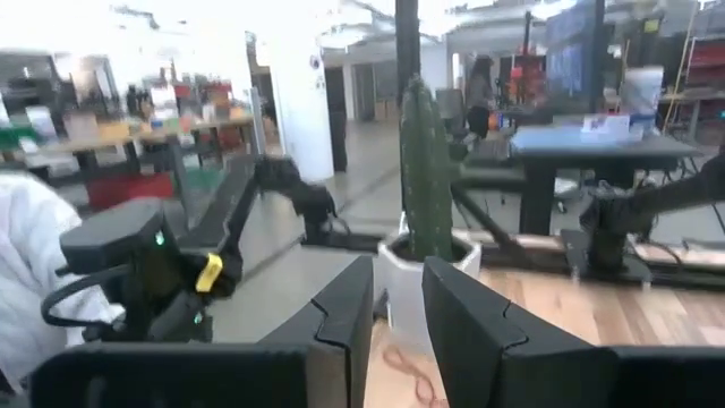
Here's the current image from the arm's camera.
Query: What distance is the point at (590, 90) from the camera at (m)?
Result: Depth: 1.006 metres.
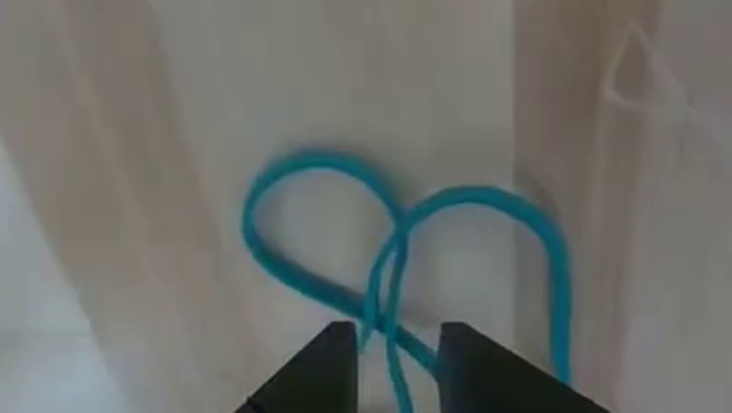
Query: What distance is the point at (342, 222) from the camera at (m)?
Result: Depth: 0.120 metres.
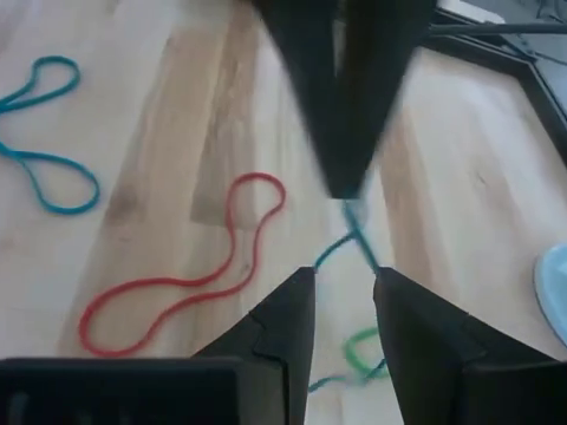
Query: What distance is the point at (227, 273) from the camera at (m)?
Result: Depth: 0.213 metres.
